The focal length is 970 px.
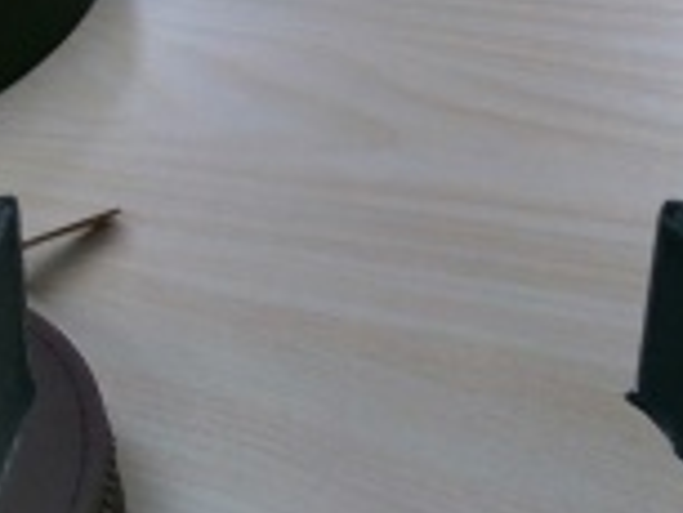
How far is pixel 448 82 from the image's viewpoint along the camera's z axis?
0.23 meters

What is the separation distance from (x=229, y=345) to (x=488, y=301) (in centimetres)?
5.1

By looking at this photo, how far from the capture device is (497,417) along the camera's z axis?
0.582 feet

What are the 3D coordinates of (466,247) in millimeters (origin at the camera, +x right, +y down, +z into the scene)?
(25, -2, 201)

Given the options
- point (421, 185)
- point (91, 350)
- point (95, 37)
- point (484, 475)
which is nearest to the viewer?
point (484, 475)

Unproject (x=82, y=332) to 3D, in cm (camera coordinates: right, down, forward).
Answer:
(-5.3, 1.5, 19.5)

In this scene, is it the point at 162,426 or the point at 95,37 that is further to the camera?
the point at 95,37

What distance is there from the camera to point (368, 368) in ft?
0.61

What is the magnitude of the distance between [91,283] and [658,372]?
134 mm

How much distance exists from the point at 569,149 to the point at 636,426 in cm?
6.6

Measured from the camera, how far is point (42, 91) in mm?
243

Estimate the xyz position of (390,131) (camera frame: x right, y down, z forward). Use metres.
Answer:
(0.011, -0.029, 0.224)

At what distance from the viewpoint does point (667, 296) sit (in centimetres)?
9.7

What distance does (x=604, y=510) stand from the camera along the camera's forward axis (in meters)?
0.17

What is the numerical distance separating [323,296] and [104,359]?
1.79 inches

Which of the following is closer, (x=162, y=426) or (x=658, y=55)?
(x=162, y=426)

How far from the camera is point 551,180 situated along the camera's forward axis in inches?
8.28

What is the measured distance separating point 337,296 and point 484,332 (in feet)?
0.10

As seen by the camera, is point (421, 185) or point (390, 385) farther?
point (421, 185)

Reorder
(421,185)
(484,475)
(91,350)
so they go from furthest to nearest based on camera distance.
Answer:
(421,185)
(91,350)
(484,475)

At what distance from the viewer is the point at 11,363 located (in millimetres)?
95

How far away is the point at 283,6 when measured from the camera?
256 millimetres

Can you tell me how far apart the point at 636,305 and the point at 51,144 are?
13.7 cm
